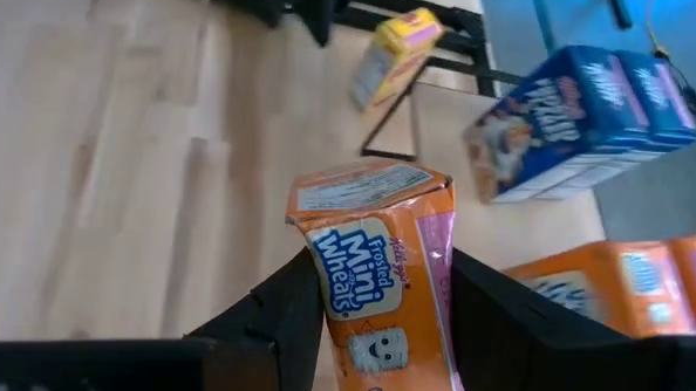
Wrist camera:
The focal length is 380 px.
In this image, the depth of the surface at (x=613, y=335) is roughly 6 centimetres.
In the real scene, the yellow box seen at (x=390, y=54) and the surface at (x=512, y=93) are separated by 17 centimetres, point to point.
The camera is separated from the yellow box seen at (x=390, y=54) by 43 centimetres.
